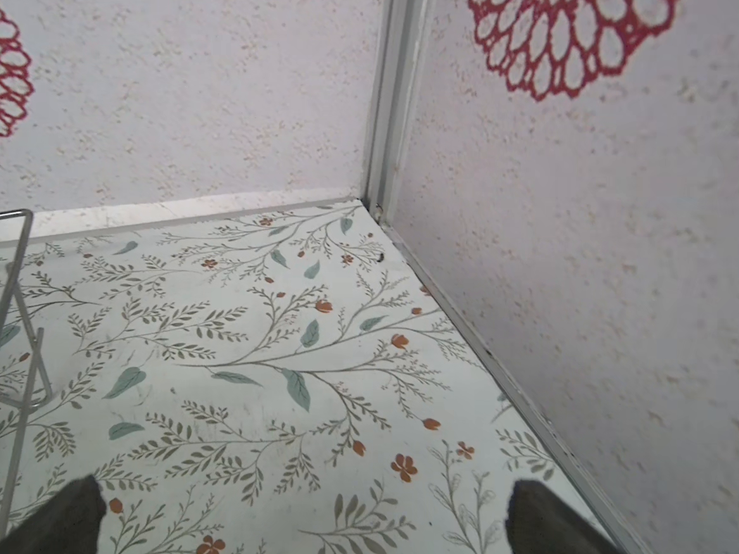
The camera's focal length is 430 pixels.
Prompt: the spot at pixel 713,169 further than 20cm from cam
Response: yes

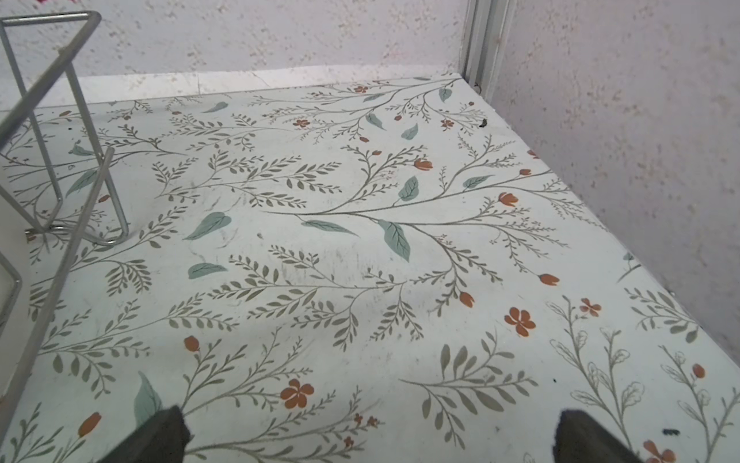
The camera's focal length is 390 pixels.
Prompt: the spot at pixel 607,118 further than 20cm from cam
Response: yes

